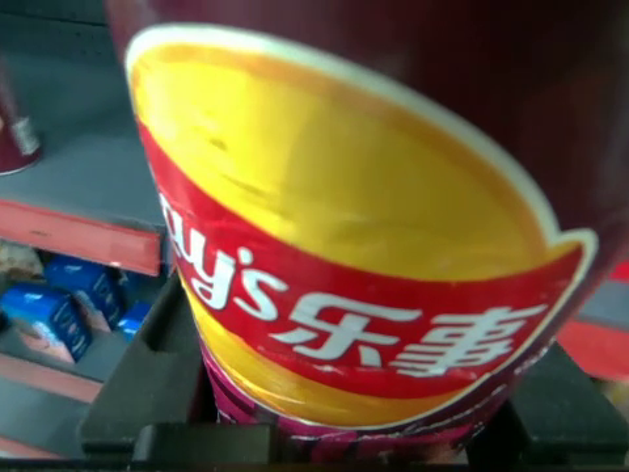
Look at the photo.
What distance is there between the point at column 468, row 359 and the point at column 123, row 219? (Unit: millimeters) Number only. 407
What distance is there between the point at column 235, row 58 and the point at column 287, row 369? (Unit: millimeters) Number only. 43
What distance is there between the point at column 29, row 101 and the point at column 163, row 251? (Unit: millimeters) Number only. 341
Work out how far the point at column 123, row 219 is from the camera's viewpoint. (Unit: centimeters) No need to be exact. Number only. 41
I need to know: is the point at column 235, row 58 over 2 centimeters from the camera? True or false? True
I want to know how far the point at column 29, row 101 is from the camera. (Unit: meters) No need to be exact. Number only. 0.55
